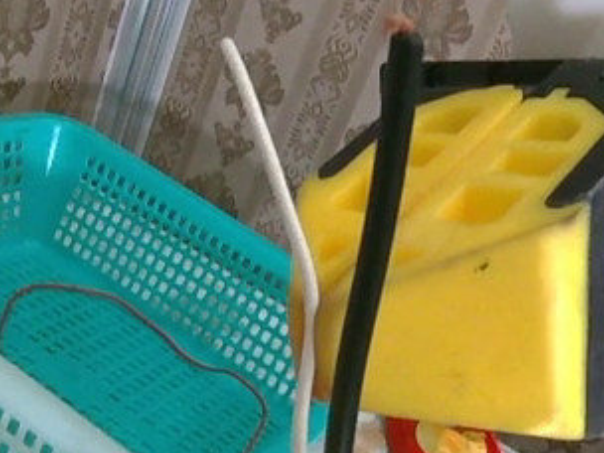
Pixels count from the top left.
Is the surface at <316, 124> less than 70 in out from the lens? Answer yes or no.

Yes.

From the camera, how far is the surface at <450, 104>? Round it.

It's about 0.14 m away.

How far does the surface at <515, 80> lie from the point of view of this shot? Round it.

About 0.15 m.

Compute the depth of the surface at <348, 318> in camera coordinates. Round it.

That's 0.09 m.

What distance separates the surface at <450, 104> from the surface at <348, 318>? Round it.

I get 0.06 m.

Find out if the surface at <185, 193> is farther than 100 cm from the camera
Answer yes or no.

No.

